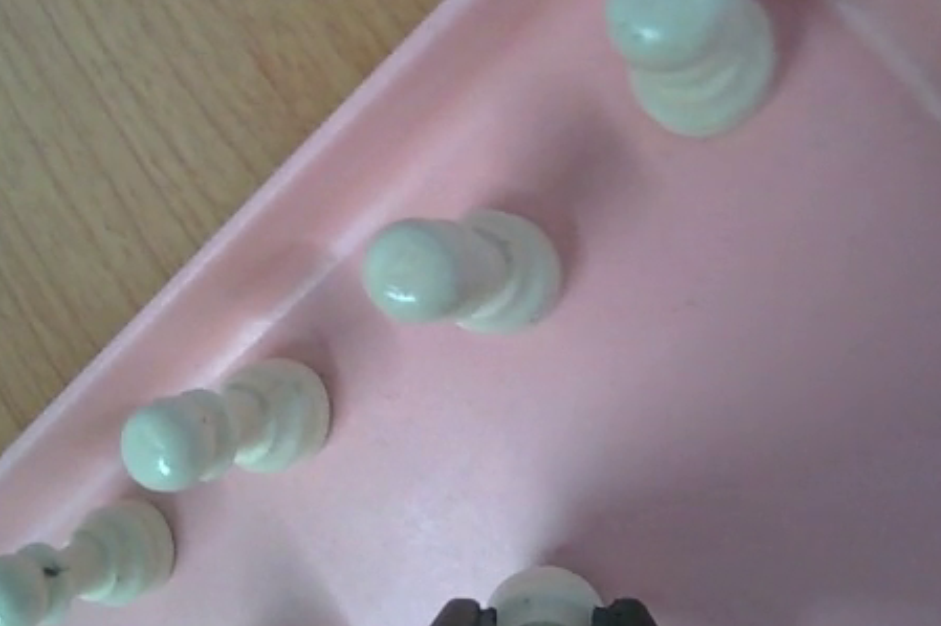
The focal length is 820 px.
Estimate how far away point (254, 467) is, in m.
0.112
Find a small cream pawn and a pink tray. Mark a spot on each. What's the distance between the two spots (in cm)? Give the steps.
Small cream pawn: pixel (267, 419), depth ≈ 10.8 cm
Pink tray: pixel (854, 403), depth ≈ 9.3 cm
Offset in the image plane ≈ 7.2 cm
Depth offset = 10.8 − 9.3 = 1.5 cm
Total distance = √(offset in the image plane² + depth offset²) = √(7.2² + 1.5²) = 7.4 cm
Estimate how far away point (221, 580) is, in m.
0.127
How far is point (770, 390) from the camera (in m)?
0.096
